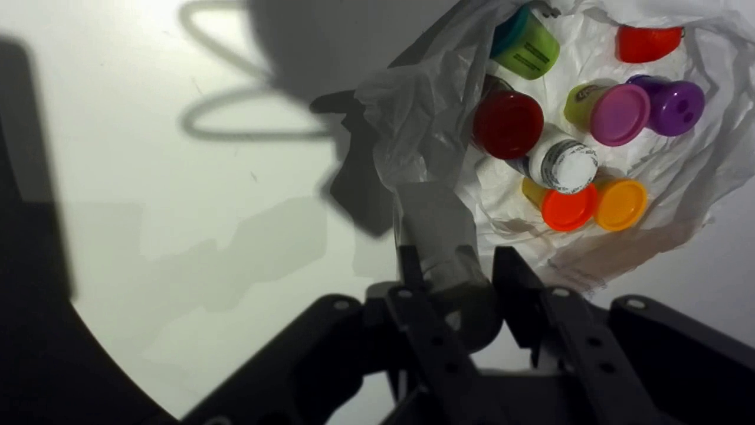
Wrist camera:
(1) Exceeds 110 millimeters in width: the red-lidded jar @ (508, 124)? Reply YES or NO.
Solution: NO
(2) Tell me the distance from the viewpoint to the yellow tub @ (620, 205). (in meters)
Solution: 0.400 meters
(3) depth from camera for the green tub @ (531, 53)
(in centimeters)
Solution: 33.5 centimeters
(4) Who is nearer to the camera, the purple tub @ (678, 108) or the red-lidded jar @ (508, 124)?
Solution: the red-lidded jar
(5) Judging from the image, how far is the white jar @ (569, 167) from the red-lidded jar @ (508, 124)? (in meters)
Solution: 0.084 meters
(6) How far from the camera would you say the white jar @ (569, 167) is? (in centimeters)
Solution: 33.2 centimeters
